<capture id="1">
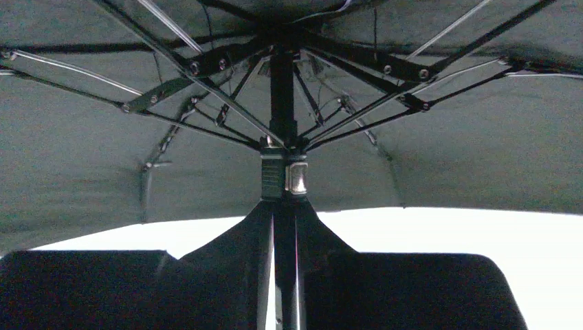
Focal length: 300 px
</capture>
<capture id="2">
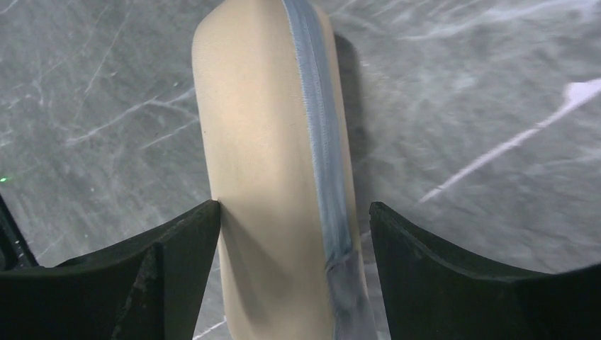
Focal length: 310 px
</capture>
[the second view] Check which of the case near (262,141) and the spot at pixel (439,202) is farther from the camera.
The spot at pixel (439,202).
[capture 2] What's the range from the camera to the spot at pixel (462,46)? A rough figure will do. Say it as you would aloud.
Fifteen centimetres.
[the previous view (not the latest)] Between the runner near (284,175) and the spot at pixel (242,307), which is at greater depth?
The runner near (284,175).
